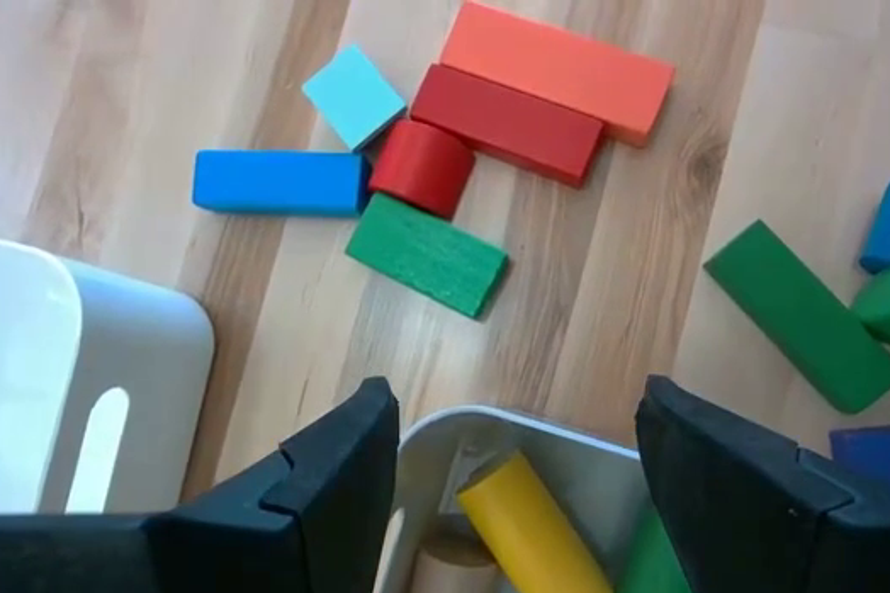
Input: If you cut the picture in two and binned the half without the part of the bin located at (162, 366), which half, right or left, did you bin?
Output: right
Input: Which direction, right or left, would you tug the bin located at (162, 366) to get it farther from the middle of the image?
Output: left
